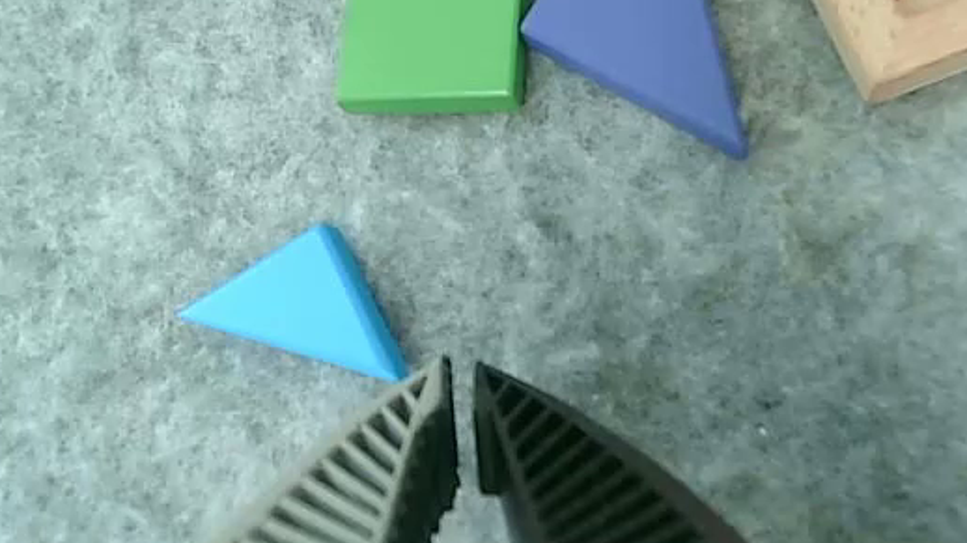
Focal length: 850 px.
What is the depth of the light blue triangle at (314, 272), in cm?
16.7
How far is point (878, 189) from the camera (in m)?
0.15
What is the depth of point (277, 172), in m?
0.18
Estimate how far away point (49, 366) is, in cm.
18.4
